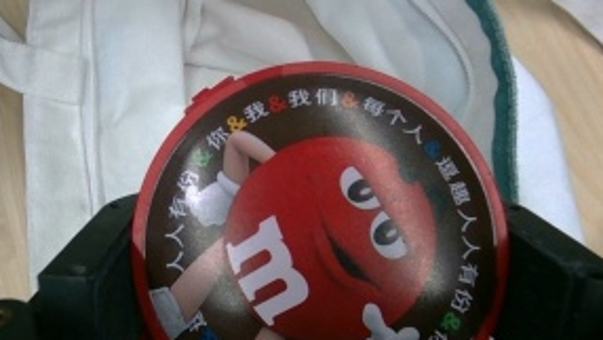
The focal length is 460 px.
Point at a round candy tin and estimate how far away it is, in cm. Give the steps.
Pixel: (321, 229)
Edge pixels: (135, 251), (507, 251)
Size in pixels = 507 - 135 = 372 px
True size: about 5.7 cm
Depth = focal length * true size / size in pixels = 460 * 5.7 / 372 = 7.0 cm
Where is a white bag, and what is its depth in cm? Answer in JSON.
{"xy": [163, 15], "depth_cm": 24.6}
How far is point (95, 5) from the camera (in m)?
0.237
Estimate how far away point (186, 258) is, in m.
0.070
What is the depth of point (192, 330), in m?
0.070
